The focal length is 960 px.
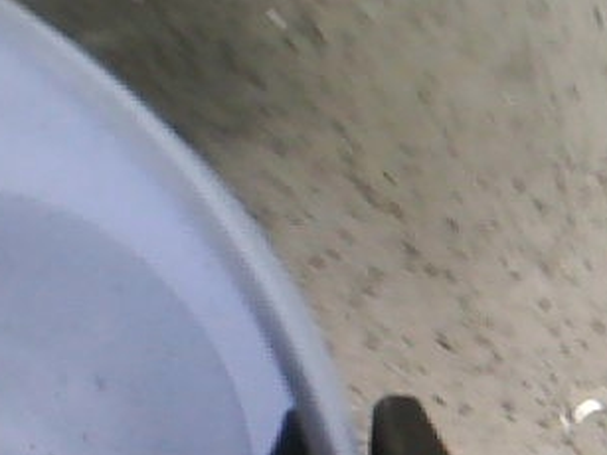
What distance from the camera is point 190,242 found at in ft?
0.477

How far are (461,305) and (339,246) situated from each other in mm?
29

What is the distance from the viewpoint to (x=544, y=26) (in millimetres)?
204

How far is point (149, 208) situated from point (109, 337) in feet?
0.075

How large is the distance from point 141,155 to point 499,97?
94mm

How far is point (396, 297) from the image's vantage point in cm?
20.7

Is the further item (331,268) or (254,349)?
(331,268)

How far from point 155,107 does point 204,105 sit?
1.1 centimetres

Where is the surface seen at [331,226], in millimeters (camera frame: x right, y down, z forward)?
(6, 0, 209)

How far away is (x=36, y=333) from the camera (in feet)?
0.515

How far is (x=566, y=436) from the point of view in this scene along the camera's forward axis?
201mm

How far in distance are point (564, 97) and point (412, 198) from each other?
1.52 inches

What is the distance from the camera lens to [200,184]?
0.142m

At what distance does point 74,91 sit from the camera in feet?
0.438

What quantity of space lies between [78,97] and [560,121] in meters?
0.109

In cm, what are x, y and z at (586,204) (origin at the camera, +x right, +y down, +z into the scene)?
(6.0, -0.5, 20.1)

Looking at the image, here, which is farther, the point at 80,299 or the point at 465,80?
the point at 465,80

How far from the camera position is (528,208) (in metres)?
0.203

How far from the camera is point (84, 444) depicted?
0.157 metres

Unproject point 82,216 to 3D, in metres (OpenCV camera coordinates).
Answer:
(-0.034, -0.002, 0.151)

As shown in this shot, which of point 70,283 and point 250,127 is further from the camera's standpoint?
point 250,127
